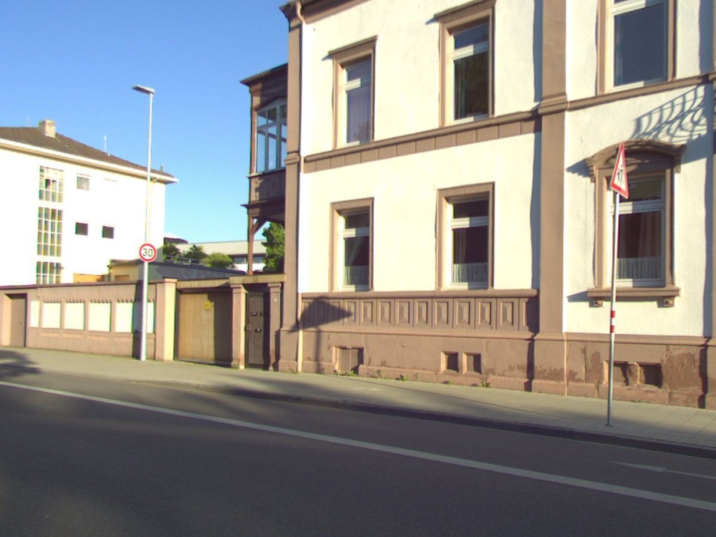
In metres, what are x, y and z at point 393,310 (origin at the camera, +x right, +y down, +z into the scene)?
(0.84, 0.95, 13.45)

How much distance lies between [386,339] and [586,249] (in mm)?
4867

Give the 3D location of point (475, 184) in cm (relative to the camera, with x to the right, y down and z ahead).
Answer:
(248, -172, 1227)

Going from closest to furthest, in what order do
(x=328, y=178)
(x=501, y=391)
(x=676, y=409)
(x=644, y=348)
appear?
(x=676, y=409) < (x=644, y=348) < (x=501, y=391) < (x=328, y=178)

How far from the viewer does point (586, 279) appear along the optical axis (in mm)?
10630

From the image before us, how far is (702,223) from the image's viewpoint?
9.46 m

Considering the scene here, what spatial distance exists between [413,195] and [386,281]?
1.99 m

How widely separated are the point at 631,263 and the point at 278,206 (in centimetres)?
976

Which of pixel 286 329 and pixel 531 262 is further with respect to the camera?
pixel 286 329

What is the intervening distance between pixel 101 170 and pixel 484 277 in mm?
31876

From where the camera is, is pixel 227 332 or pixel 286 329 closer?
pixel 286 329

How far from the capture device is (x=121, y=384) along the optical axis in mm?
14289

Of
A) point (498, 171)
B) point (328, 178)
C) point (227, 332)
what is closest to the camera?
point (498, 171)

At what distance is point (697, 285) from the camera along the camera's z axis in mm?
9435

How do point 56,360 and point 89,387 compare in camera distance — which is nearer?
point 89,387

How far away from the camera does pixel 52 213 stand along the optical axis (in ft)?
118

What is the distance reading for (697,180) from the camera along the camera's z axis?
31.4 feet

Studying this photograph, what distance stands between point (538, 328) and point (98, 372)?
12.1 metres

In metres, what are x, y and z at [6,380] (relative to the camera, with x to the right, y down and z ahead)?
(-8.46, 2.64, 14.69)

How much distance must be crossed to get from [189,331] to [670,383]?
14.2m

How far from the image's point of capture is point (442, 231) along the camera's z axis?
1283 cm

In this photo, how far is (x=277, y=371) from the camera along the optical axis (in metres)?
15.6

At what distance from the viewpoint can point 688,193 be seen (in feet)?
31.7
